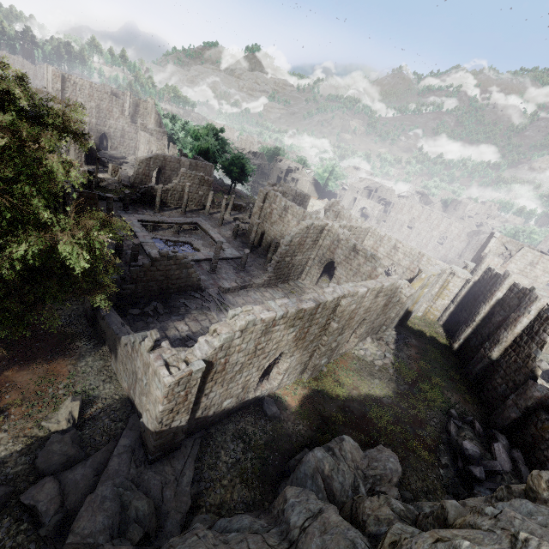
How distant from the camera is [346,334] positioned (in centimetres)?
1859

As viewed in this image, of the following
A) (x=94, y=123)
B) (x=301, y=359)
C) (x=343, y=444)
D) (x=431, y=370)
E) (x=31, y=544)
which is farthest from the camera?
(x=94, y=123)

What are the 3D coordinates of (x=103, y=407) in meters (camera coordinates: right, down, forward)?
(-8.00, 6.19, 12.83)

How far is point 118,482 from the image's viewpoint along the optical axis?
9.93m

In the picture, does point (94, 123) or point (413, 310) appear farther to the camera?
point (94, 123)

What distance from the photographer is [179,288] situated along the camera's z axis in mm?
20109

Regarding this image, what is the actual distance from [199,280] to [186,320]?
326cm

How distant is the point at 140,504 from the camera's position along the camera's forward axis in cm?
922

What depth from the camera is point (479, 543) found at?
16.6ft

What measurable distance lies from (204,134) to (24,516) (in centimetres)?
7304

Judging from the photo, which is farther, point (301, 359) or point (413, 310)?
point (413, 310)

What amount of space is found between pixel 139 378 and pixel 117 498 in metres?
4.01

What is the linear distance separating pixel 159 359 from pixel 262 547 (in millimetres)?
5872

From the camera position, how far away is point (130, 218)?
29.2m

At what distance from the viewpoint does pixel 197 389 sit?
1045 centimetres

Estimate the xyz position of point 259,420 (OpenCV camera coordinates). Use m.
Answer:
(-0.78, 7.62, 14.30)

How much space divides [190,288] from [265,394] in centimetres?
972

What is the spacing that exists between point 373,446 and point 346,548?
347 inches

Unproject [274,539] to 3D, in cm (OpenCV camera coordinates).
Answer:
(-1, 721, 745)

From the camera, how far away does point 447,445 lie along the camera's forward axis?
15.9m

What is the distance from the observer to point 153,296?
62.4 ft

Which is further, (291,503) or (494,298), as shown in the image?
(494,298)

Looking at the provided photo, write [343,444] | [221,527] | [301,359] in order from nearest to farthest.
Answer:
[221,527] → [343,444] → [301,359]
